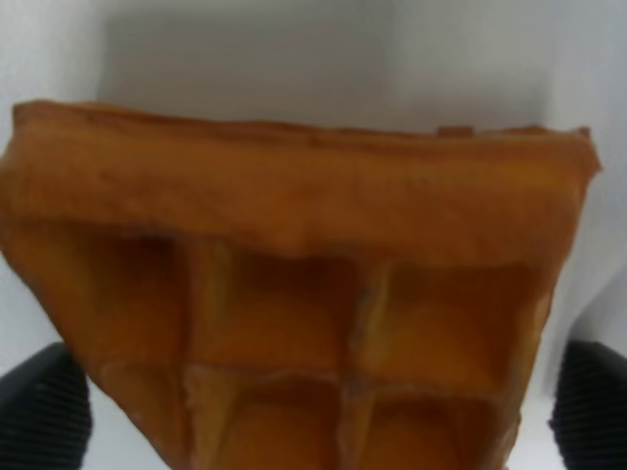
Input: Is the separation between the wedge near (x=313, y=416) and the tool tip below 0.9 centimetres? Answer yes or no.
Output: No
